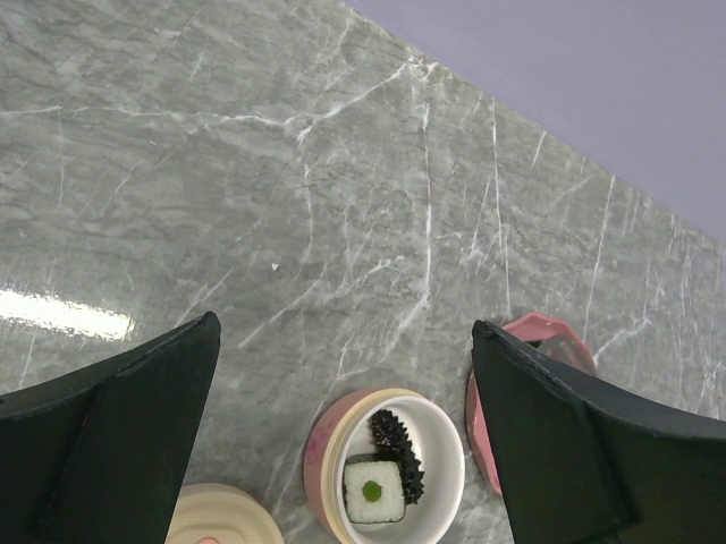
<question>left or right of the gripper, the cream bowl at column 445, row 449?</question>
<answer>right</answer>
<question>Looking down the gripper's axis, how far ahead of the tips is the cream bowl at column 445, row 449? No need to be exact.</question>
<answer>33 millimetres</answer>
